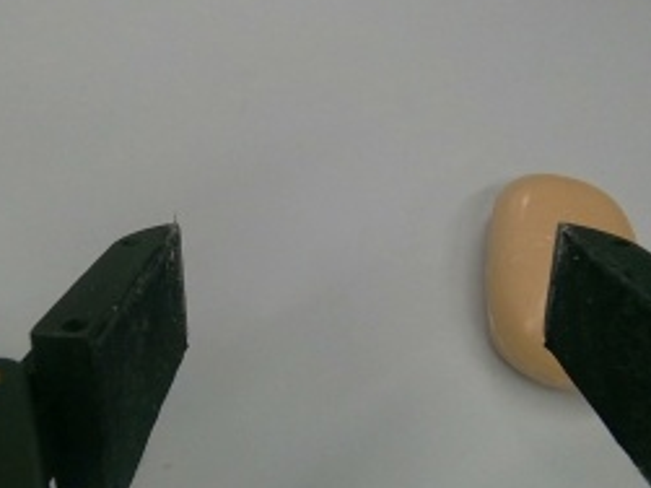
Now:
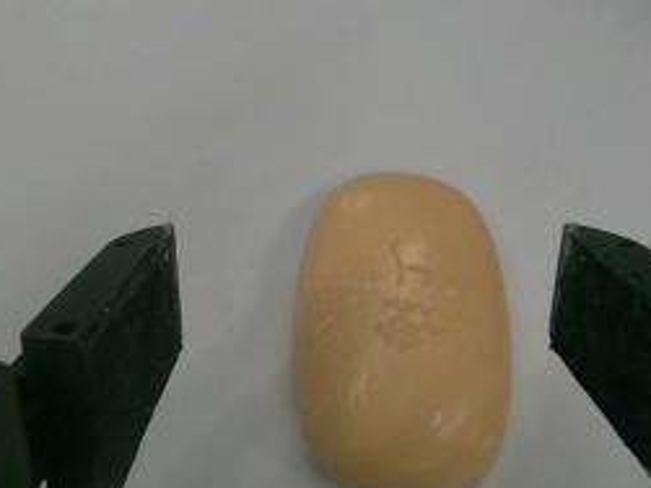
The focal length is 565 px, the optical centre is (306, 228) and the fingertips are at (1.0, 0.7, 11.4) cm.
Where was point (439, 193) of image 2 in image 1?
[588, 191]
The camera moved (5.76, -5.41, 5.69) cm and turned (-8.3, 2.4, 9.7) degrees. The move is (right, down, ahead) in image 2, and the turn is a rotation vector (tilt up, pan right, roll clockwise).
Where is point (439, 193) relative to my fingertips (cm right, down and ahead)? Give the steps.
Match in image 1: (588, 191)
Lens distortion: small
With the camera's turn undone = (588, 191) rotated by (8.3, -2.4, -9.7) degrees = (549, 64)
Disparity in y = 64 − 193 = -129 px
Pixels from centre = 64 − 228 = -164 px
Depth = (focal length × move down − pixels from centre × move ahead) ÷ disparity = (565 × (-5.41) − (-164) × 5.69) ÷ (-129) = (-3056.65 − (-933.16)) ÷ (-129) = -2123.49 ÷ (-129) = 16.5 cm
Right of the camera = (x − centre x) × depth ÷ focal length = (439 − 306) × 16.5 ÷ 565 = 3.9 cm
Down from the camera = (y − centre y) × depth ÷ focal length = (193 − 228) × 16.5 ÷ 565 = -1.0 cm
Offset = (right, down, depth) − fingertips = (3.9, -1.0, 16.5) − (1.0, 0.7, 11.4) = (2.9, -1.7, 5.1) cm
If I closed now, would that point be between the fingertips? no
